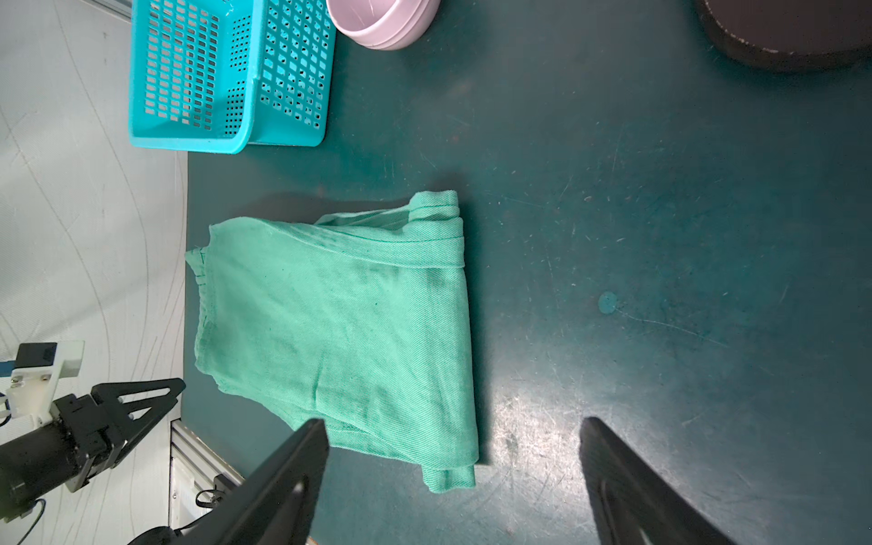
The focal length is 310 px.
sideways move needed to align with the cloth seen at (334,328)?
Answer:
Just about 0.122 m to the left.
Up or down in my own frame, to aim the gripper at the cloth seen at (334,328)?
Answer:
Move the gripper down.
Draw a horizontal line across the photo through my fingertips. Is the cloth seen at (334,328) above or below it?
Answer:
In the photo, the cloth seen at (334,328) is above the fingertips.
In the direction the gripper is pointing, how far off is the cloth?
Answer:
Roughly 0.221 m ahead of the tips.
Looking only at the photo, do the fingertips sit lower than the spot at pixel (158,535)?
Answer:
No.
